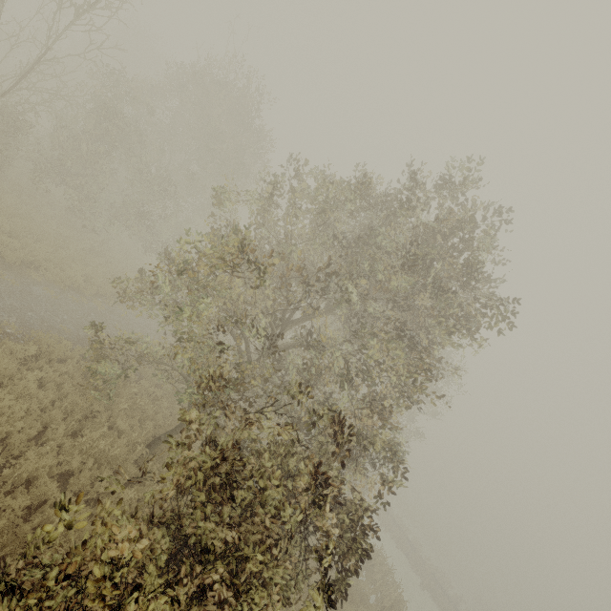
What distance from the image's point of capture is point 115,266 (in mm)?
18656

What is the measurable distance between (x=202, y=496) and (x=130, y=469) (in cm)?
634

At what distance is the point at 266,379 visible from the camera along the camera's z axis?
792cm

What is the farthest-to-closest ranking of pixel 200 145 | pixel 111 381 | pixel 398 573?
pixel 398 573 > pixel 200 145 > pixel 111 381

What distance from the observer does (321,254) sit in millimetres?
10234

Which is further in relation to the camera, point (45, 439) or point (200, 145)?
point (200, 145)

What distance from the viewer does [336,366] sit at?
8203 mm

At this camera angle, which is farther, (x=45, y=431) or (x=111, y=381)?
(x=111, y=381)

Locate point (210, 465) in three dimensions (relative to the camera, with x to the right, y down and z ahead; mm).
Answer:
(-1281, 2157, 4121)

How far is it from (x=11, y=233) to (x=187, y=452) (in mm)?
14420

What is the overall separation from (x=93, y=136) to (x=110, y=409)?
46.5 ft

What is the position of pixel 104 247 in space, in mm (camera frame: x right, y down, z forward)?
(-13269, -3814, 20172)

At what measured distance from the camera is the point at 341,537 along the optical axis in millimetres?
5602

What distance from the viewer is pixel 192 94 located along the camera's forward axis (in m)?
18.4

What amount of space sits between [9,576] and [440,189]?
961 cm

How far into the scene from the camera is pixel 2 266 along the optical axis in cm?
1085

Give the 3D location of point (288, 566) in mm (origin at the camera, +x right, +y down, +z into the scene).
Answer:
(-246, 3849, 4504)

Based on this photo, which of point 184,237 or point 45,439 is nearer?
point 45,439

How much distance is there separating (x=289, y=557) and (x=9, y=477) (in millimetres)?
6325

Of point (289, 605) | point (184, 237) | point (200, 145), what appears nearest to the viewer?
point (289, 605)

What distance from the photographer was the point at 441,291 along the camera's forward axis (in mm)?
6832

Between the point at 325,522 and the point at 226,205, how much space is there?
6.84m
